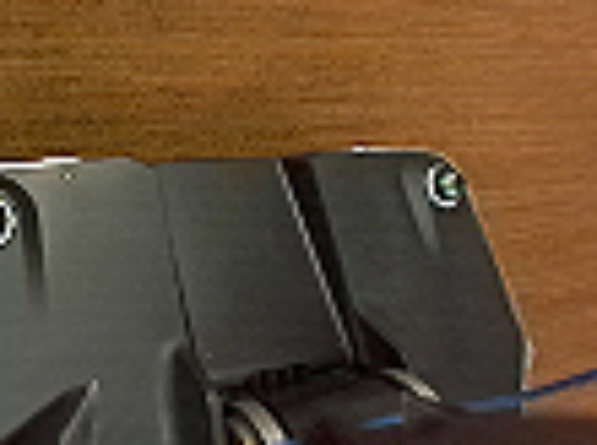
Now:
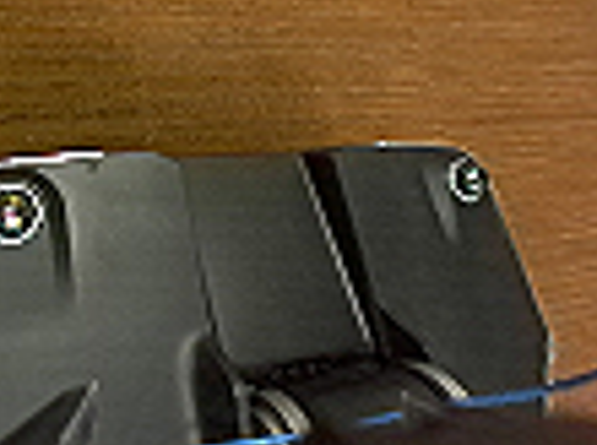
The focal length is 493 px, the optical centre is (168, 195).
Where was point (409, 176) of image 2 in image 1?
[387, 182]
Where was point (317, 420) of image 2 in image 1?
[291, 429]
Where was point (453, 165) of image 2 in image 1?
[431, 171]
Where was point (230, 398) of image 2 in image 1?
[204, 409]
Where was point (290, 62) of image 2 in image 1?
[272, 65]
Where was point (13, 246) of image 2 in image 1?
out of view
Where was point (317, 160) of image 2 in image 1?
[295, 164]
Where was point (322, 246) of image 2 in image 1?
[301, 252]
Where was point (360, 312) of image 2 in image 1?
[339, 318]
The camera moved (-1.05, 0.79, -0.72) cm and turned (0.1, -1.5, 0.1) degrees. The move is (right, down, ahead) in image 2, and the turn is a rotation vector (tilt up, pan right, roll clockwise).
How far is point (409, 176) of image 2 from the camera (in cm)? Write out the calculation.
Same point in image 1: (387, 182)
Lens distortion: small
Without the rotation = (387, 182) rotated by (-0.1, 1.5, -0.1) degrees = (403, 182)
Shift in x = 403 − 409 = -6 px, too small to triangulate
Depth by eye ≈ 59.9 cm
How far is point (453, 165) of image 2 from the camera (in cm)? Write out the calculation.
Same point in image 1: (431, 171)
Lens distortion: small
Without the rotation = (431, 171) rotated by (-0.1, 1.5, -0.1) degrees = (448, 171)
Shift in y = 171 − 165 = 6 px, too small to triangulate
Depth by eye ≈ 61.3 cm
